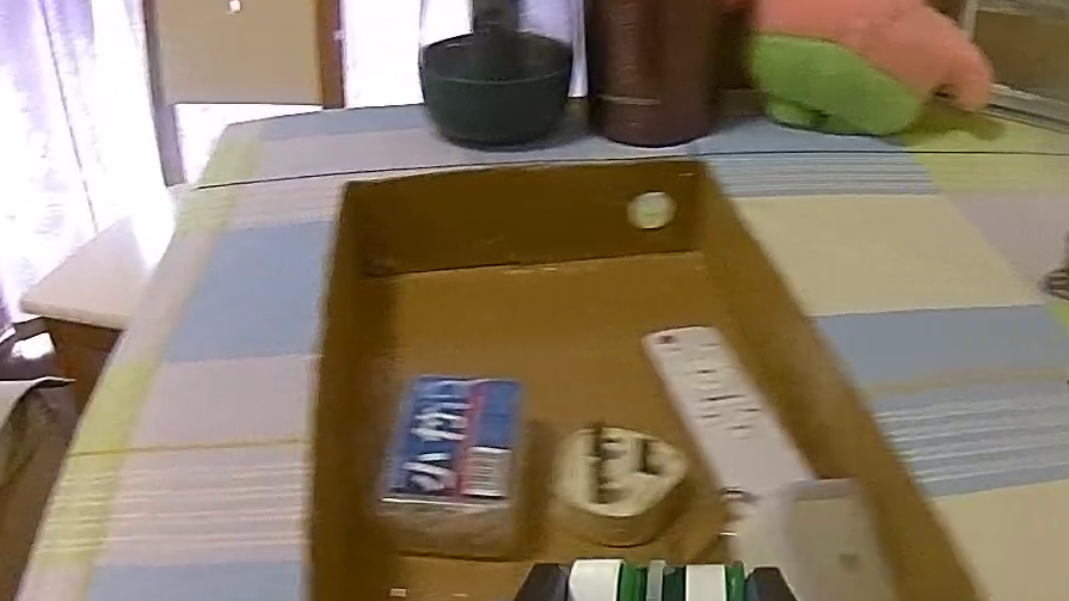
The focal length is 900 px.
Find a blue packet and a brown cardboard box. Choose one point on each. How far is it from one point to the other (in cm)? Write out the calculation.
Blue packet: pixel (452, 435), depth: about 36.5 cm
Brown cardboard box: pixel (809, 373), depth: about 39.8 cm
Gap across the image: about 15.6 cm
Depth gap = 39.8 - 36.5 = 3.3 cm
Straight-line distance = sqrt(gap across the image^2 + depth gap^2) = sqrt(15.6^2 + 3.3^2) = 15.9 cm
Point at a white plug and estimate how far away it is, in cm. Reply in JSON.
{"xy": [610, 471], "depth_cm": 37.0}
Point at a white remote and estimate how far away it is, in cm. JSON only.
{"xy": [731, 412], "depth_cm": 41.2}
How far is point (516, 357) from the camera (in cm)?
45.8
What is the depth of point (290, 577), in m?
0.339
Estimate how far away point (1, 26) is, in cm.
123.3
